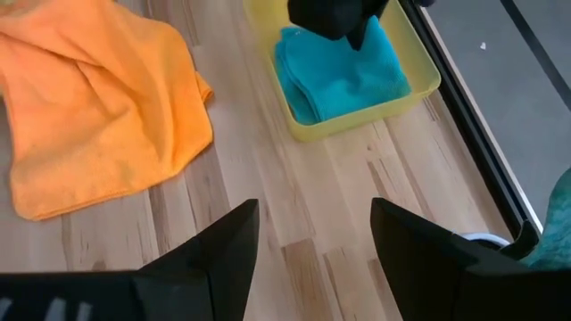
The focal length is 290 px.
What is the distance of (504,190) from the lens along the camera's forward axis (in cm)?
35.7

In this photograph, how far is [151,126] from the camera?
348 mm

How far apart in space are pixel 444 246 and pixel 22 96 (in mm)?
429

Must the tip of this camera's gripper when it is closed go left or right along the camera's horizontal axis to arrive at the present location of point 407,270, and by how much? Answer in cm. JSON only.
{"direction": "right", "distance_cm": 2.1}

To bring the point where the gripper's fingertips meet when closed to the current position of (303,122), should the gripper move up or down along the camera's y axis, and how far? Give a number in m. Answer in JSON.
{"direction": "up", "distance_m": 0.070}

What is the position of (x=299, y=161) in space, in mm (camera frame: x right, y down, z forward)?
(11, 0, 364)

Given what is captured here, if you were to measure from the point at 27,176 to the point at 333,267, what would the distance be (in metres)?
0.365

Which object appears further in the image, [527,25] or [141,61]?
[527,25]

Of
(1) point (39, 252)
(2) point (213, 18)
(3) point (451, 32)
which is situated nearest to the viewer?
(1) point (39, 252)

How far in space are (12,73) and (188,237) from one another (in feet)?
0.835

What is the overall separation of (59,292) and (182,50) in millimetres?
386

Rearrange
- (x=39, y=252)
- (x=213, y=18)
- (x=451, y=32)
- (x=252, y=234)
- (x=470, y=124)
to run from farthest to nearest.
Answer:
1. (x=451, y=32)
2. (x=213, y=18)
3. (x=470, y=124)
4. (x=39, y=252)
5. (x=252, y=234)

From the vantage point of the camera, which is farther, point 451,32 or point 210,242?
point 451,32

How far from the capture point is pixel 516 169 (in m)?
0.377

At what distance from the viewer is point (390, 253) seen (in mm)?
89

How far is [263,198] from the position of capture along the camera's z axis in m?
0.347

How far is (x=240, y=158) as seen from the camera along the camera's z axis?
360 millimetres

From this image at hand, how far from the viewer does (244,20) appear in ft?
1.383

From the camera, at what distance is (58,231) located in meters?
0.320

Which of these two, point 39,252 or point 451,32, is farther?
point 451,32

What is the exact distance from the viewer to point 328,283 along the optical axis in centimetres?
32.4

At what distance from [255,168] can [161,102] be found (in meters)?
0.138

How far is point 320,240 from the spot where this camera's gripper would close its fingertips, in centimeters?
24.0

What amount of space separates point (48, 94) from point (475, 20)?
1.943m

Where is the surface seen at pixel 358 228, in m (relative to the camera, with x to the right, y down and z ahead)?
(0.080, 0.079, 0.344)

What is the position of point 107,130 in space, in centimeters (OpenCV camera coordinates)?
(-21.2, -3.6, 33.3)

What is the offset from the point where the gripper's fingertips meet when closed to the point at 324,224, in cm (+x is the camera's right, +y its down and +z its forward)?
(2.9, 5.5, 23.4)
